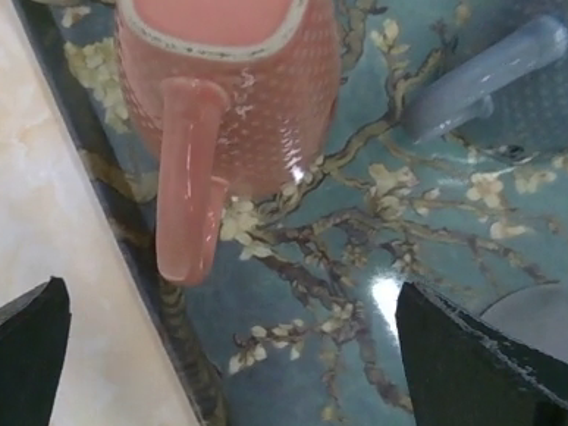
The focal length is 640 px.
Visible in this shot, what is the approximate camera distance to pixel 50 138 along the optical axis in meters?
0.262

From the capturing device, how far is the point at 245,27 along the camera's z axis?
0.542 feet

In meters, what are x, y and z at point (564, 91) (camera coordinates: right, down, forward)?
(0.091, -0.039, 0.211)

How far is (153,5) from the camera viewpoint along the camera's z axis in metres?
0.164

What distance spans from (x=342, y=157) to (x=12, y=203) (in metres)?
0.137

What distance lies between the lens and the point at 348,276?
255 mm

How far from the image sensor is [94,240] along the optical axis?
0.835 feet

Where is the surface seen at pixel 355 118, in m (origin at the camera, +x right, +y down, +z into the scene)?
(0.030, -0.040, 0.267)

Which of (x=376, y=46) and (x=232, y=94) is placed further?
(x=376, y=46)

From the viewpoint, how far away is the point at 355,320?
25.2cm

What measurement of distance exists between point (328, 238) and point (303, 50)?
0.101 metres

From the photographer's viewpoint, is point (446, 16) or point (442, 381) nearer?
point (442, 381)

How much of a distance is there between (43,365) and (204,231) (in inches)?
3.07

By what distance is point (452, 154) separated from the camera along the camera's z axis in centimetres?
26.8

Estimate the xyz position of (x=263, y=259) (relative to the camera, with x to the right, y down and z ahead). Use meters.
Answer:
(-0.009, 0.018, 0.254)

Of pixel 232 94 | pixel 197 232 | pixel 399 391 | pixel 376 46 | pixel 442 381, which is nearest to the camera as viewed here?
pixel 442 381

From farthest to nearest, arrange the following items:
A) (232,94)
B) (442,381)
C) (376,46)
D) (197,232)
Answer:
(376,46) > (197,232) > (232,94) > (442,381)

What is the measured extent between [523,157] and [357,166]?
6.9 centimetres

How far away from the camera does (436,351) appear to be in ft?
0.399

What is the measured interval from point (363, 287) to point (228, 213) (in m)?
0.061

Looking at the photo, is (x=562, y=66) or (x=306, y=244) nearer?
(x=562, y=66)

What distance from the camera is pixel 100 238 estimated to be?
25.5cm

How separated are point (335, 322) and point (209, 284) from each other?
0.052 metres
